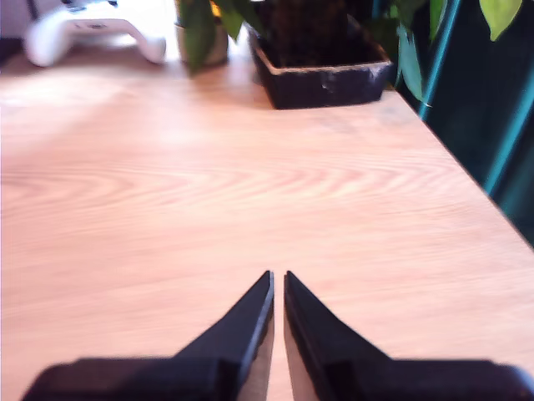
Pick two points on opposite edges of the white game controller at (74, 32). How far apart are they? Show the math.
Actual span: about 14.4 cm
Endpoints: (27, 34), (158, 30)
Span in pixels = sqrt((158 - 27)^2 + (34 - 30)^2) = 131 px
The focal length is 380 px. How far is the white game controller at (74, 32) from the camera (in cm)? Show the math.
Distance = focal length * actual span / span in pixels = 380 * 14.4 / 131 = 41.8 cm
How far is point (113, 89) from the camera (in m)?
0.409
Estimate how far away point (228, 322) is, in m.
0.094
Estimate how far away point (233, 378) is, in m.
0.067
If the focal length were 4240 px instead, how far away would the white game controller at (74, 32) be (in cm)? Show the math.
Distance = focal length * actual span / span in pixels = 4240 * 14.4 / 131 = 466.1 cm
